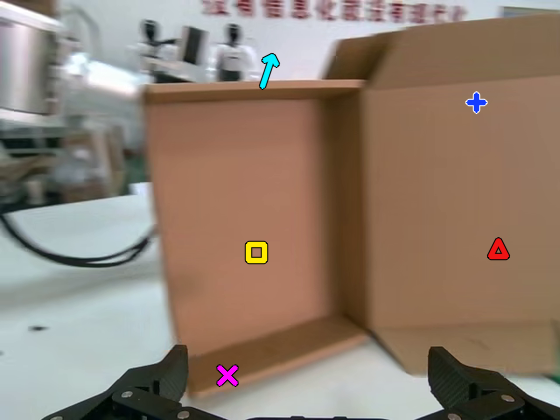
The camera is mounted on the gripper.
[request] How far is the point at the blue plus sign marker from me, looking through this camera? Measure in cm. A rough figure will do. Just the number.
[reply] 30
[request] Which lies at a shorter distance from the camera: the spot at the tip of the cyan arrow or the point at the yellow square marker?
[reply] point at the yellow square marker
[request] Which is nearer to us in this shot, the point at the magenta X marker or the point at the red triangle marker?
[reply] point at the magenta X marker
